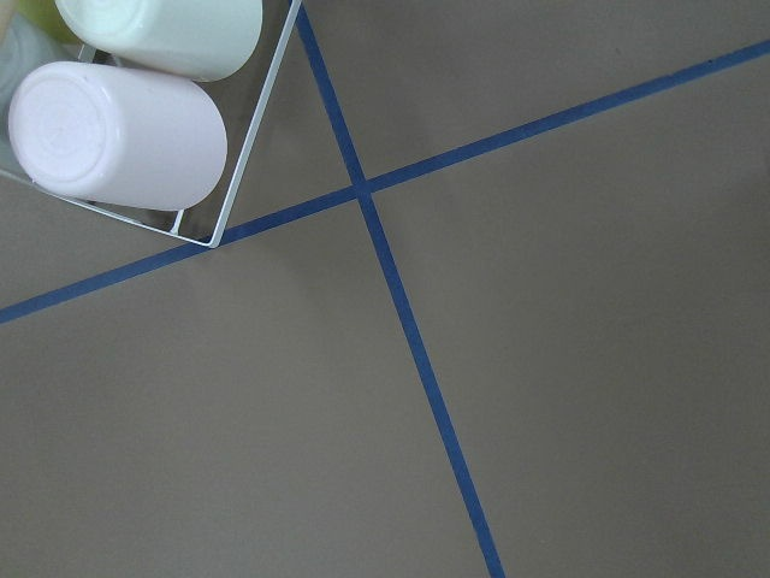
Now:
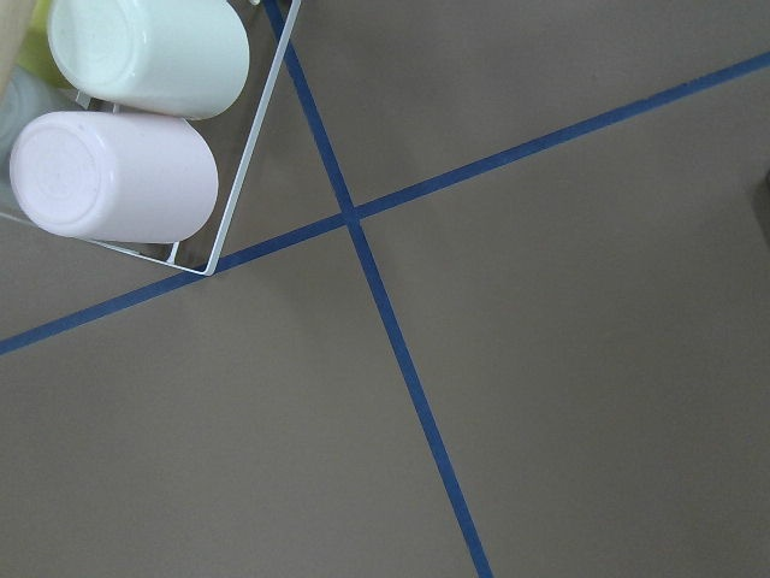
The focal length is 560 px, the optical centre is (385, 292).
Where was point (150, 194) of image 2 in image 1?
[158, 154]
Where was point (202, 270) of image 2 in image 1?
[207, 241]
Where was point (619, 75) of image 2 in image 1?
[643, 49]
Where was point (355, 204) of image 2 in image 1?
[367, 176]
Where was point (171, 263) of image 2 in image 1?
[174, 233]
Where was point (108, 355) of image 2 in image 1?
[108, 328]
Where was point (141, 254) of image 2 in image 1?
[143, 224]
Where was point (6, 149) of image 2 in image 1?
[5, 101]
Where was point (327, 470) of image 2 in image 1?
[333, 450]
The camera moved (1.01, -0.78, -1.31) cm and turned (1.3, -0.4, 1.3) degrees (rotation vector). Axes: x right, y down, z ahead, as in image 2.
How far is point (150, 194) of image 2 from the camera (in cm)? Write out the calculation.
Same point in image 1: (158, 154)
Lens distortion: small
Corrected for the turn = (158, 154) rotated by (-1.3, 0.4, -1.3) degrees = (161, 173)
Parallax in y = 173 - 194 = -21 px
Pixels from centre = 173 - 292 = -119 px
Depth = (focal length * move down - pixels from centre * move ahead) / parallax = (560 * (-0.78) - (-119) * (-1.31)) / (-21) = (-436.8 - 155.89) / (-21) = -592.69 / (-21) = 28.2 cm
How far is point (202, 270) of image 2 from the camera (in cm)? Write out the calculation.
Same point in image 1: (207, 241)
Lens distortion: small
Corrected for the turn = (207, 241) rotated by (-1.3, 0.4, -1.3) degrees = (211, 258)
Parallax in y = 258 - 270 = -12 px
Pixels from centre = 258 - 292 = -34 px
Depth = (focal length * move down - pixels from centre * move ahead) / parallax = (560 * (-0.78) - (-34) * (-1.31)) / (-12) = (-436.8 - 44.54) / (-12) = -481.34 / (-12) = 40.1 cm
